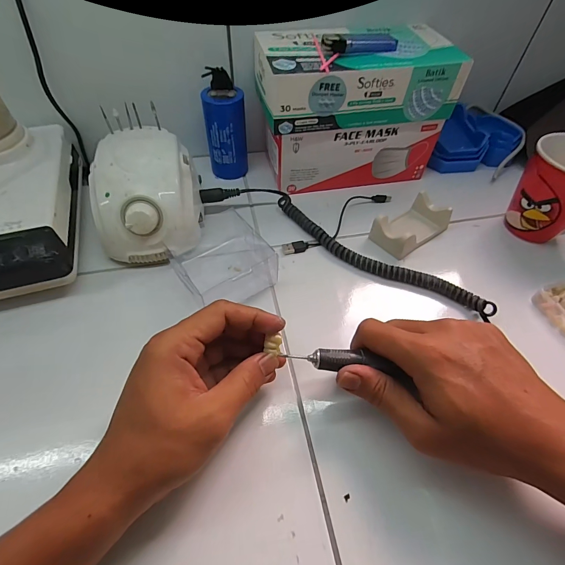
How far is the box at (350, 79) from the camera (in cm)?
37.8
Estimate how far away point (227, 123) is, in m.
0.395
